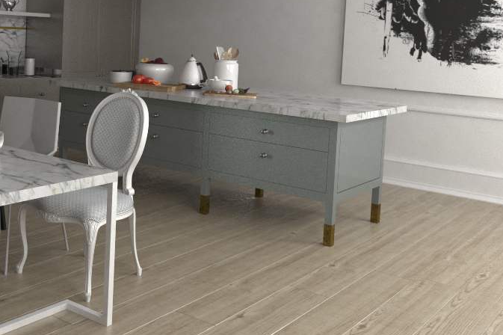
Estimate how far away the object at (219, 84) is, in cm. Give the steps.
Endpoints: (206, 81), (233, 84)
Real span ≈ 17.7 cm
Span in the image = sqrt((233 - 206)^2 + (84 - 81)^2) = 27 px
Focal length ≈ 660 px
Depth = focal length * real span / span in the image = 660 * 17.7 / 27 = 432.7 cm
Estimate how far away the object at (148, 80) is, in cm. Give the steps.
Endpoints: (132, 80), (160, 82)
Real span ≈ 19.2 cm
Span in the image = sqrt((160 - 132)^2 + (82 - 80)^2) = 28 px
Depth = focal length * real span / span in the image = 660 * 19.2 / 28 = 452.6 cm
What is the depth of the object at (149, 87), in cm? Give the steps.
Endpoints: (113, 85), (185, 88)
Real span ≈ 48.2 cm
Span in the image = sqrt((185 - 113)^2 + (88 - 85)^2) = 72 px
Depth = focal length * real span / span in the image = 660 * 48.2 / 72 = 441.8 cm
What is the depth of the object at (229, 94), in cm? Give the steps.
Endpoints: (203, 93), (257, 96)
Real span ≈ 34.0 cm
Span in the image = sqrt((257 - 203)^2 + (96 - 93)^2) = 54 px
Depth = focal length * real span / span in the image = 660 * 34.0 / 54 = 415.6 cm
